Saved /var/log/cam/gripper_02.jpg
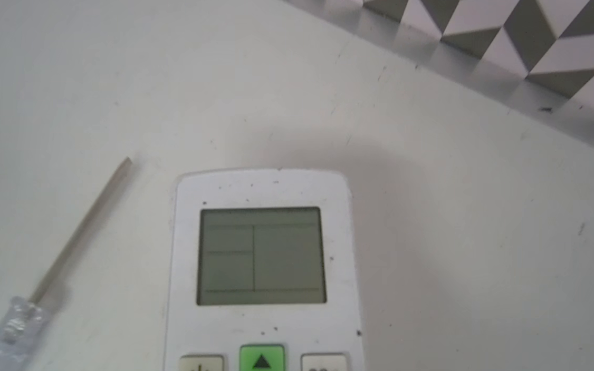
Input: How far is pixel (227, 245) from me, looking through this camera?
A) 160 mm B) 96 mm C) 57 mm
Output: B
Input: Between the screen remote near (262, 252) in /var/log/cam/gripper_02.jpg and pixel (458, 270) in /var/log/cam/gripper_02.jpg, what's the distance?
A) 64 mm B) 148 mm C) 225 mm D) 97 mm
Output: D
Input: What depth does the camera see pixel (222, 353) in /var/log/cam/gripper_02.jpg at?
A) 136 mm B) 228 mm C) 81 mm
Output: C
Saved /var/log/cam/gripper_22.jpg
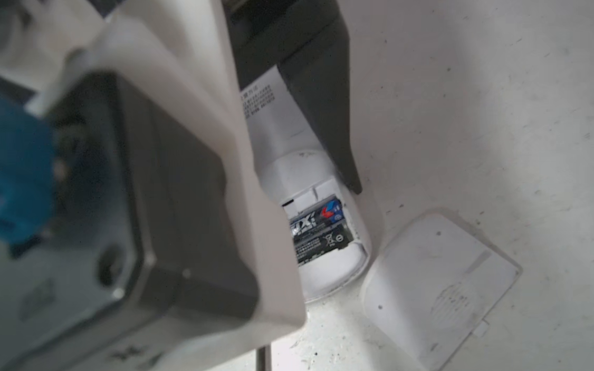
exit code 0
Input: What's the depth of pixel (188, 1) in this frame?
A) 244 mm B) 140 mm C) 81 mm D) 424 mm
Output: C
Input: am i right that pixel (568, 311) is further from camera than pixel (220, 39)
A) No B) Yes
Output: B
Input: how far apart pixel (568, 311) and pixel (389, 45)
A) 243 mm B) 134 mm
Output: B
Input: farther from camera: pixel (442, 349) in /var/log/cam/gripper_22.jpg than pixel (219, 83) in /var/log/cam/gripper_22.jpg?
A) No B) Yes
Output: B
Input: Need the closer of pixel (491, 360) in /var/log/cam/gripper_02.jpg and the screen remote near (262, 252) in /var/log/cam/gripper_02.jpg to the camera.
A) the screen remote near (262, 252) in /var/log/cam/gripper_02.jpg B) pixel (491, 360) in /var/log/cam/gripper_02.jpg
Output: A
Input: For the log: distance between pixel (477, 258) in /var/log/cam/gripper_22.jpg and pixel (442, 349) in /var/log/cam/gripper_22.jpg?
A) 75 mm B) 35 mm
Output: B
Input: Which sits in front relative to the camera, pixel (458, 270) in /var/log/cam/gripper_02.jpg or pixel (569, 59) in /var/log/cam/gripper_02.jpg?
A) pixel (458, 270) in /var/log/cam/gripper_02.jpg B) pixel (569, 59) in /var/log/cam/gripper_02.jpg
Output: A
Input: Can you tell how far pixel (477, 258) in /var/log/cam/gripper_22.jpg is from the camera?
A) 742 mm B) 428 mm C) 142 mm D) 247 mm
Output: C
